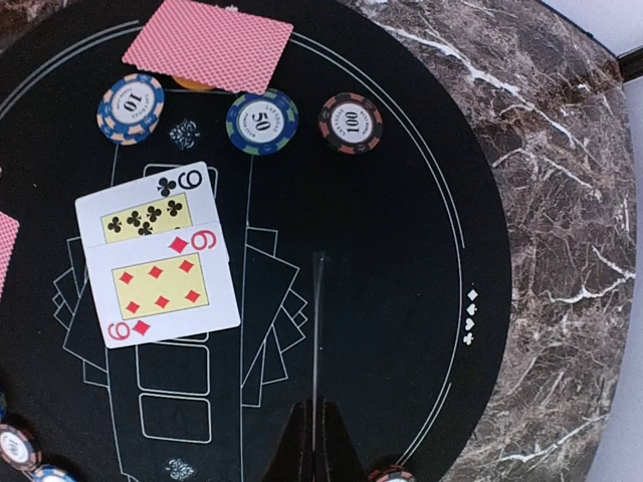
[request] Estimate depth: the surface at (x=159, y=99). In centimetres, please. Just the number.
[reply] 18.0
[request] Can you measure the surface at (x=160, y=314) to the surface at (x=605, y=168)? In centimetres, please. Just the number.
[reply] 43.6
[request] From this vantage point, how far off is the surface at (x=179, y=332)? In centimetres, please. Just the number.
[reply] 19.0
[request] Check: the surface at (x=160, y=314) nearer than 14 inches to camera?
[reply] yes
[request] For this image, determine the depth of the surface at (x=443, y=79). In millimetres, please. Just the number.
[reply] 232
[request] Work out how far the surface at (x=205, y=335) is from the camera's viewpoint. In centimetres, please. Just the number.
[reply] 19.3
